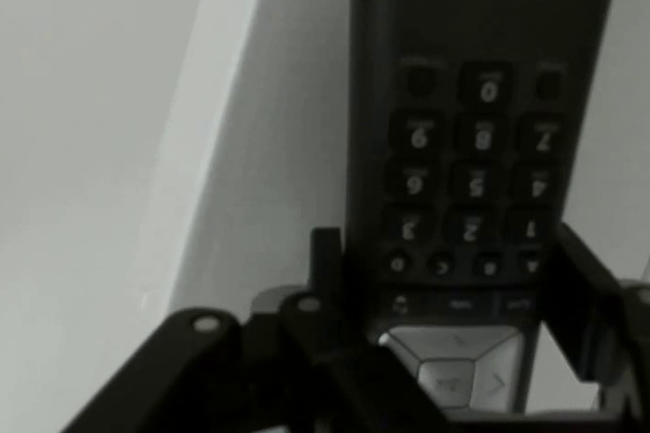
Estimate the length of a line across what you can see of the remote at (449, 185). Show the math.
Real size ~ 4.3 cm
Edge pixels: (348, 179), (565, 192)
Size in the image = sqrt((565 - 348)**2 + (192 - 179)**2) = 217 px
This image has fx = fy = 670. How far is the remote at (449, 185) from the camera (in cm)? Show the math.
Depth = focal length * real size / size in the image = 670 * 4.3 / 217 = 13.3 cm
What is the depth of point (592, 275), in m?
0.14
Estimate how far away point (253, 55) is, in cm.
14.3
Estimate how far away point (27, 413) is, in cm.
46.0
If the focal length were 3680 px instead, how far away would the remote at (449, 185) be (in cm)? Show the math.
Depth = focal length * real size / size in the image = 3680 * 4.3 / 217 = 72.9 cm
